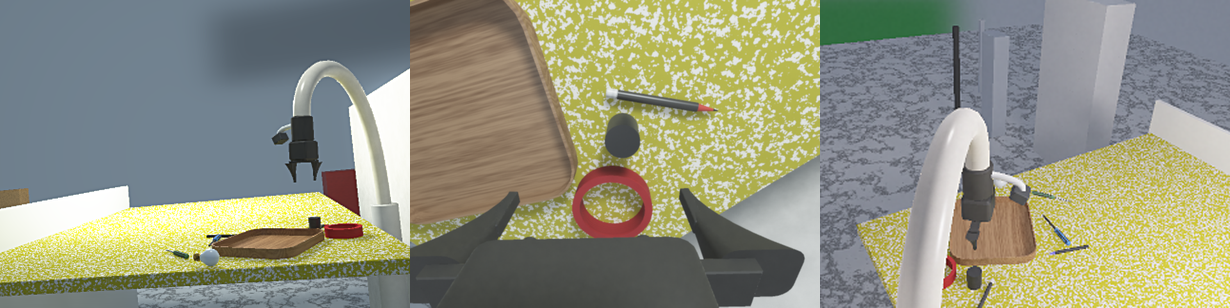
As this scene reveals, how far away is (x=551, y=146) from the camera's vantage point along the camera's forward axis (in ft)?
0.91

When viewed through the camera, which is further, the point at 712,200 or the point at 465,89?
the point at 712,200

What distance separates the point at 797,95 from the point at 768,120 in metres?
0.03

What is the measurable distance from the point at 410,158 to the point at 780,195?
0.65m

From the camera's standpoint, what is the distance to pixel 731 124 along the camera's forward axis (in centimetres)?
26.3

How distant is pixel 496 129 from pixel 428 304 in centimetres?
201.7

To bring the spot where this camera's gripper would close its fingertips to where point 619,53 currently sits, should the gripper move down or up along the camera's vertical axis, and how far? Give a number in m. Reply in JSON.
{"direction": "up", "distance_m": 0.120}

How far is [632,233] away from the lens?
29.7cm

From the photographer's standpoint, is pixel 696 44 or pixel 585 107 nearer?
pixel 696 44

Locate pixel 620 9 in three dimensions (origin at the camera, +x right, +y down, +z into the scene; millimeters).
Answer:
(5, -131, 222)

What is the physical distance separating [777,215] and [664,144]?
37.6 cm

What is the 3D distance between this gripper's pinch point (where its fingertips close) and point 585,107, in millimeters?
146

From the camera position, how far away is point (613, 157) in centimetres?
28.2

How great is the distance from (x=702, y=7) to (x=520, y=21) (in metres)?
0.16

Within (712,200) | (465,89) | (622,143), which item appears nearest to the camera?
(622,143)

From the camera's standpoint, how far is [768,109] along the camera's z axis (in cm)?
25.5

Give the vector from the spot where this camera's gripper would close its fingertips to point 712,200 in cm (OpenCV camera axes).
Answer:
(12.9, 3.6, 16.8)

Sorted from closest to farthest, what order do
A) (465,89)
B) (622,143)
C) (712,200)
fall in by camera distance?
(622,143) < (465,89) < (712,200)

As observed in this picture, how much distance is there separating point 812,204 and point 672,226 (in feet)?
1.09

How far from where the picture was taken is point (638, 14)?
223 millimetres

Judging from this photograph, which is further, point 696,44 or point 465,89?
point 465,89

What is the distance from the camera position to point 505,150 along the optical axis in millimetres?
280

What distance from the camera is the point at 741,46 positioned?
0.759 feet

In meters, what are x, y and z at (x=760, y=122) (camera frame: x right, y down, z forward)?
(0.155, -0.033, 0.261)

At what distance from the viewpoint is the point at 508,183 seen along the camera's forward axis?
29.8 cm

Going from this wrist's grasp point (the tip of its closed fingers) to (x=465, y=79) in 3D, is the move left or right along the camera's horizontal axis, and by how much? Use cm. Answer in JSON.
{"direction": "left", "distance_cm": 14.3}

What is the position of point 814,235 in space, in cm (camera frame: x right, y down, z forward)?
(34.4, 14.1, 42.3)
